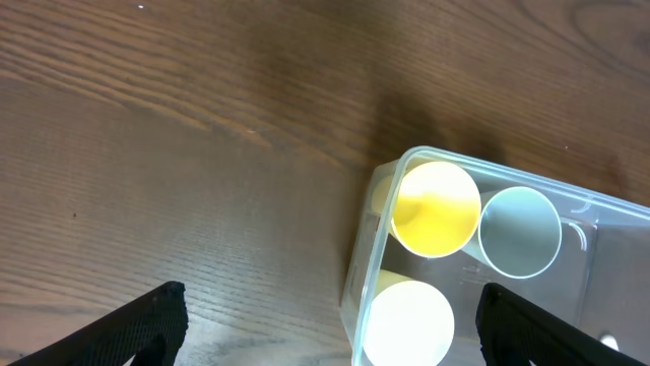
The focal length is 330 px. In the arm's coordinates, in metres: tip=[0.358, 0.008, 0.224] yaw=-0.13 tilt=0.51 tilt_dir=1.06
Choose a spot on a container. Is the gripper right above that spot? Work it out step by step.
Container: pixel (592, 288)
Going straight down, the gripper lands at: (277, 220)
Gap right in the image ≈ 0.378 m
Gap up in the image ≈ -0.084 m
Image right, in the arm's axes = (cos(yaw), sin(yaw)) = (cos(-0.13), sin(-0.13)) = (0.992, -0.130)
Image up, in the arm's axes = (-sin(yaw), cos(yaw)) = (0.130, 0.992)
Move = gap right × image right + gap up × image up = 0.378 × (0.992, -0.130) + (-0.084) × (0.130, 0.992) = (0.364, -0.132) m
Goal = tip + move = (0.358, 0.008) + (0.364, -0.132) = (0.722, -0.124) m
Distance to move = √(0.364² + (-0.132)²) = 0.387 m
Lined up (within 0.02 m)? 0.387 ≥ 0.02, so no
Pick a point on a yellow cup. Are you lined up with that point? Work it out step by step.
Yellow cup: pixel (434, 223)
Going straight down, the gripper lands at: (277, 220)
Gap right in the image ≈ 0.145 m
Gap up in the image ≈ 0.001 m
Image right, in the arm's axes = (cos(yaw), sin(yaw)) = (cos(-0.13), sin(-0.13)) = (0.992, -0.130)
Image up, in the arm's axes = (-sin(yaw), cos(yaw)) = (0.130, 0.992)
Move = gap right × image right + gap up × image up = 0.145 × (0.992, -0.130) + 0.001 × (0.130, 0.992) = (0.144, -0.018) m
Goal = tip + move = (0.358, 0.008) + (0.144, -0.018) = (0.502, -0.010) m
Distance to move = √(0.144² + (-0.018)²) = 0.145 m
Lined up (within 0.02 m)? 0.145 ≥ 0.02, so no
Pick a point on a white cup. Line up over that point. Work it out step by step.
White cup: pixel (409, 330)
Going straight down, the gripper lands at: (277, 220)
Gap right in the image ≈ 0.098 m
Gap up in the image ≈ -0.078 m
Image right, in the arm's axes = (cos(yaw), sin(yaw)) = (cos(-0.13), sin(-0.13)) = (0.992, -0.130)
Image up, in the arm's axes = (-sin(yaw), cos(yaw)) = (0.130, 0.992)
Move = gap right × image right + gap up × image up = 0.098 × (0.992, -0.130) + (-0.078) × (0.130, 0.992) = (0.087, -0.090) m
Goal = tip + move = (0.358, 0.008) + (0.087, -0.090) = (0.445, -0.082) m
Distance to move = √(0.087² + (-0.090)²) = 0.125 m
Lined up already (within 0.02 m)? 0.125 ≥ 0.02, so no
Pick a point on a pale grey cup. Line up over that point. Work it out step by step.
Pale grey cup: pixel (515, 242)
Going straight down, the gripper lands at: (277, 220)
Gap right in the image ≈ 0.220 m
Gap up in the image ≈ -0.017 m
Image right, in the arm's axes = (cos(yaw), sin(yaw)) = (cos(-0.13), sin(-0.13)) = (0.992, -0.130)
Image up, in the arm's axes = (-sin(yaw), cos(yaw)) = (0.130, 0.992)
Move = gap right × image right + gap up × image up = 0.220 × (0.992, -0.130) + (-0.017) × (0.130, 0.992) = (0.216, -0.045) m
Goal = tip + move = (0.358, 0.008) + (0.216, -0.045) = (0.574, -0.037) m
Distance to move = √(0.216² + (-0.045)²) = 0.221 m
Lined up already (within 0.02 m)? 0.221 ≥ 0.02, so no
